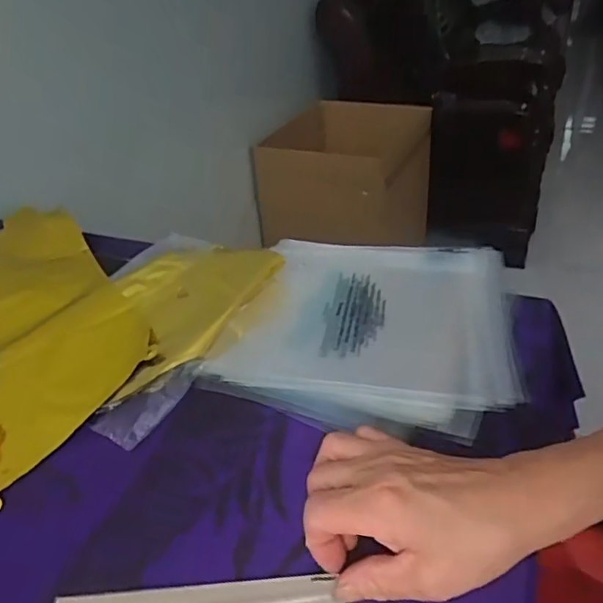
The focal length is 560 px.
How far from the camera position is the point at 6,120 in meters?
1.557

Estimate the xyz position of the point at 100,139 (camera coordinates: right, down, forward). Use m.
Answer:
(-0.585, -0.472, 1.640)

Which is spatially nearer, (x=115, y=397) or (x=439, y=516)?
(x=439, y=516)

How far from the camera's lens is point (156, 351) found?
0.462 meters

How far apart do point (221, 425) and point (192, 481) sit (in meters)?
0.050

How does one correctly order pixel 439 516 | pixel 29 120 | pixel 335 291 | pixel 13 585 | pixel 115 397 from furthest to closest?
pixel 29 120
pixel 335 291
pixel 115 397
pixel 13 585
pixel 439 516

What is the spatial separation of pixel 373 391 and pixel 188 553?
16.6 centimetres

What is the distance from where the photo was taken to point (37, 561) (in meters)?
0.345

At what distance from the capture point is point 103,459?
0.404 m

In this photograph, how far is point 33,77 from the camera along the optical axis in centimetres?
152.9

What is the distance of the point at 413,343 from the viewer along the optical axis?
463 millimetres

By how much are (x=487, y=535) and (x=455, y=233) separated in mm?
2101

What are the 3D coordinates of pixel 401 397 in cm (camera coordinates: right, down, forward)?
(7.4, 7.0, 41.3)

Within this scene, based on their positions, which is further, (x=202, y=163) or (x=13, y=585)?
(x=202, y=163)

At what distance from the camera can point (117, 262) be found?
62.4 centimetres

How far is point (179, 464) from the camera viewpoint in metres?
0.401

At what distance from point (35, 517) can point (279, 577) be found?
0.169 meters

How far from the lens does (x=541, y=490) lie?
0.947ft

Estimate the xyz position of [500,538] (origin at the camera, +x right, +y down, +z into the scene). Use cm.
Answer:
(10.0, 11.8, 28.1)

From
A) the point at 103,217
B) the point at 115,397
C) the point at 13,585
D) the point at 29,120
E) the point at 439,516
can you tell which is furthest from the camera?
the point at 103,217

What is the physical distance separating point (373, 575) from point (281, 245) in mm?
368

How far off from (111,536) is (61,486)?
6.0 centimetres

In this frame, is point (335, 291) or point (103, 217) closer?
point (335, 291)
